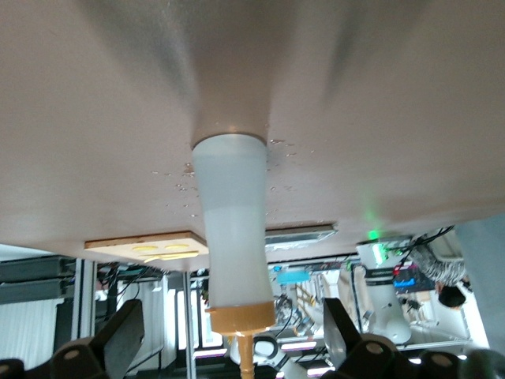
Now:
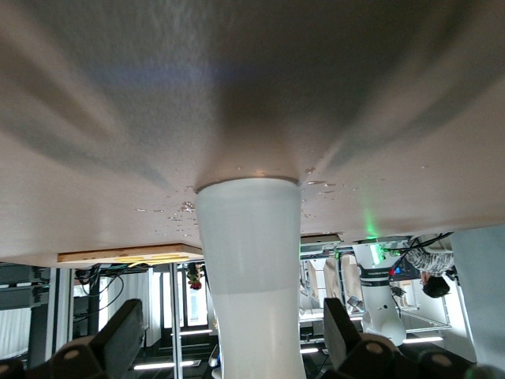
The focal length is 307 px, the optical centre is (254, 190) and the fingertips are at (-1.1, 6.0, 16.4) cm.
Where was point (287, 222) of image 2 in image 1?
[255, 177]
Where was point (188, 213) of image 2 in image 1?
[190, 179]
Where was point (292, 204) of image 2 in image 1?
[258, 160]
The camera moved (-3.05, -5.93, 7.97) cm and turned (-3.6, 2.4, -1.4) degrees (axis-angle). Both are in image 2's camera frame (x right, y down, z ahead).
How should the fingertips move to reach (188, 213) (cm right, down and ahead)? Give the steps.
In image 1: (190, 179)
Lens distortion: small
Without the rotation = (190, 179) rotated by (3.6, -2.4, 1.4) degrees = (177, 158)
Shift in y = 158 - 213 = -55 px
Pixels from centre = 158 - 190 = -32 px
Depth = (focal length * move down - pixels from centre * move ahead) / shift = (307 * (-5.93) - (-32) * 7.97) / (-55) = (-1820.51 - (-255.04)) / (-55) = -1565.47 / (-55) = 28.5 cm
Right of the camera = (x - centre x) * depth / focal length = (188 - 254) * 28.5 / 307 = -6.1 cm
Down from the camera = (y - centre y) * depth / focal length = (213 - 190) * 28.5 / 307 = 2.1 cm
From the fingertips = (right, down, depth) - fingertips = (-6.1, 2.1, 28.5) - (-1.1, 6.0, 16.4) = (-5.0, -3.9, 12.1) cm
Is that point where the fingertips would close? no
